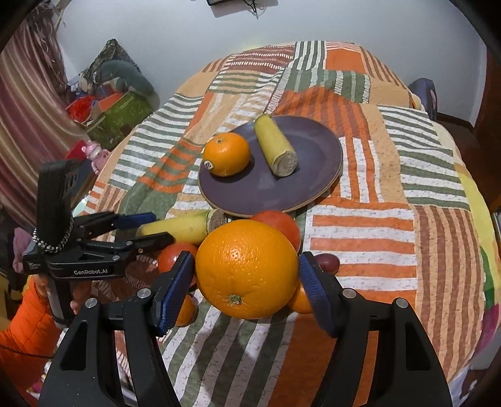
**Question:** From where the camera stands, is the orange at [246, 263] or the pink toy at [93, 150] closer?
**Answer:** orange

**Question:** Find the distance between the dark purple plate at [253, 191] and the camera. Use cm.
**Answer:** 23.5

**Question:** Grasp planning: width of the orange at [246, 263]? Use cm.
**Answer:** 6.1

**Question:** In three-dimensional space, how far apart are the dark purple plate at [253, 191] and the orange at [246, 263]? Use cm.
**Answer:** 14.5

